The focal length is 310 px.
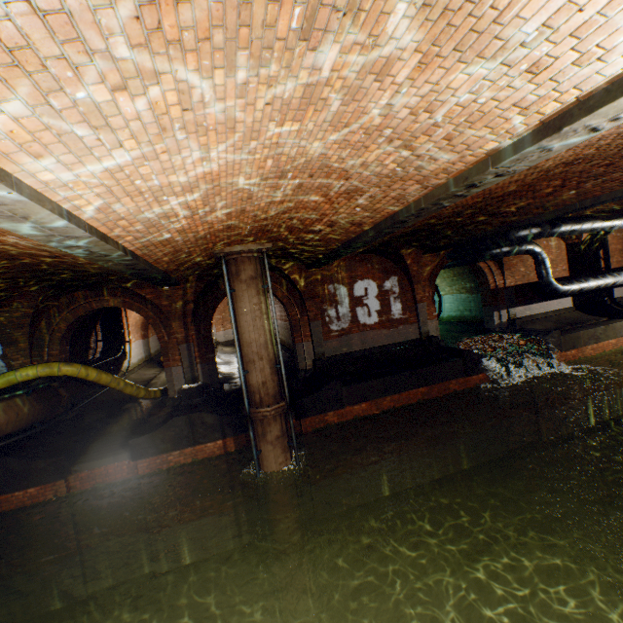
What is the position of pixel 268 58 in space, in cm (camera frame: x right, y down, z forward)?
(-29, -167, 205)

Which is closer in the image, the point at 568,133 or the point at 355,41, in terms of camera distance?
the point at 355,41

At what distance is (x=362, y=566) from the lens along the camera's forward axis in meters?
9.37

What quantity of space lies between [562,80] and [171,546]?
1291 cm

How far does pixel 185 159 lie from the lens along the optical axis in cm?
305

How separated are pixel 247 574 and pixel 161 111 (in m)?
11.7

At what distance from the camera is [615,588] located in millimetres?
7844

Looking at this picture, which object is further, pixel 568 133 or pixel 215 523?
pixel 215 523

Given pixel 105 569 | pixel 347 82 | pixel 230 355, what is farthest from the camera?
pixel 230 355

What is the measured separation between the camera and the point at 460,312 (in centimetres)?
1845

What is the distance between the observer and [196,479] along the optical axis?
31.6 ft

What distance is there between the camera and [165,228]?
15.8 feet

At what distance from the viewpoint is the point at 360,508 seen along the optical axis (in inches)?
426

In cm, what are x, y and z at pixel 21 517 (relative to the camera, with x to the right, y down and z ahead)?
(-787, 560, 847)

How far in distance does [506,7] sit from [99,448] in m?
12.4

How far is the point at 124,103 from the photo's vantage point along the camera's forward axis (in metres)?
2.09

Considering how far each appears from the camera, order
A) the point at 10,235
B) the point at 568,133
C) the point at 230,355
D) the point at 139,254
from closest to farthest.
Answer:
the point at 568,133 < the point at 10,235 < the point at 139,254 < the point at 230,355

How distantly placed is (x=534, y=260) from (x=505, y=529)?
9992 mm

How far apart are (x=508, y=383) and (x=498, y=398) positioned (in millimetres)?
907

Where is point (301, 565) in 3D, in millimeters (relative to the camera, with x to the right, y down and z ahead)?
(-274, 6792, 8344)

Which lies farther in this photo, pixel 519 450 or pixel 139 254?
pixel 519 450

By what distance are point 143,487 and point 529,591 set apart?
36.1 ft

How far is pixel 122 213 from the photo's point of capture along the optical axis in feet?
12.3
